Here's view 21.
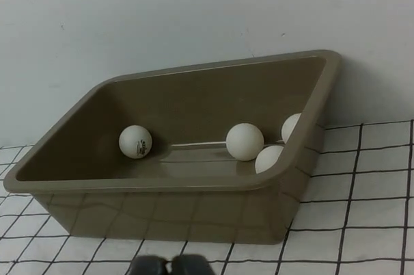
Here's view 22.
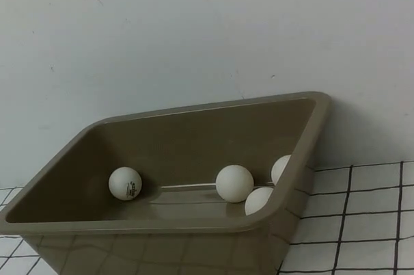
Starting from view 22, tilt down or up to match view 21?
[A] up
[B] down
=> B
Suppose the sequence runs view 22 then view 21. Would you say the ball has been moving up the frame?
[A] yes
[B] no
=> A
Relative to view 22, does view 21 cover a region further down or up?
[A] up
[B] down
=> B
